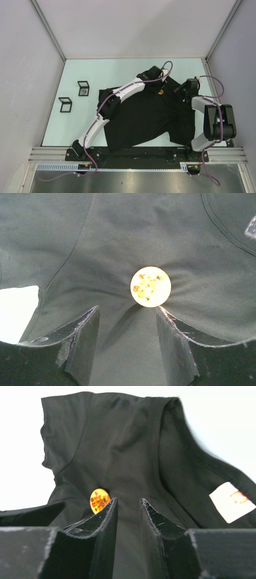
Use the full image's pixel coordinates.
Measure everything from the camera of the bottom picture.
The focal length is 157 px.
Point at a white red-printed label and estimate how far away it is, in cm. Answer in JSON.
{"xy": [232, 500], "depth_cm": 14.6}
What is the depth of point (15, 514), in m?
0.199
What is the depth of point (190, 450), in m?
0.160
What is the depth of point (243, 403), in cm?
13.6
